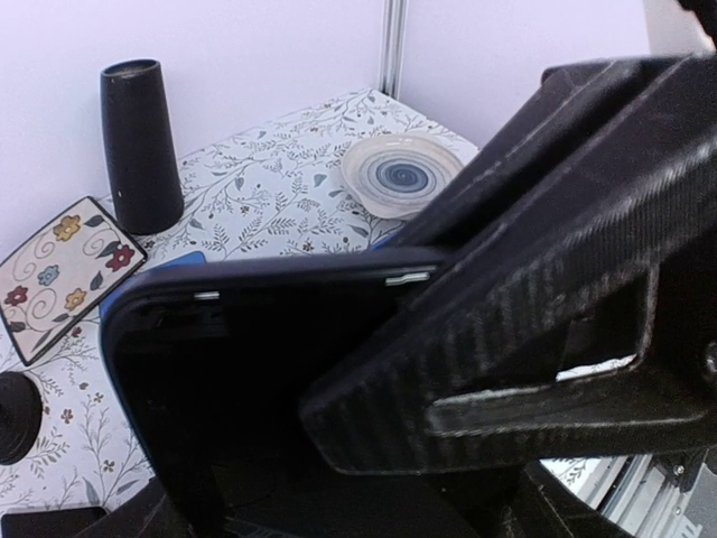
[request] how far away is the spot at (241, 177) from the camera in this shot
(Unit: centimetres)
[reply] 54.6
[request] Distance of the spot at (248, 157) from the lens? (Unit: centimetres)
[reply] 57.8
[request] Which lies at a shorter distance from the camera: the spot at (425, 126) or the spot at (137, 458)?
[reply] spot at (137, 458)
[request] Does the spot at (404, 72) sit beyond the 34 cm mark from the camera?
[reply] yes
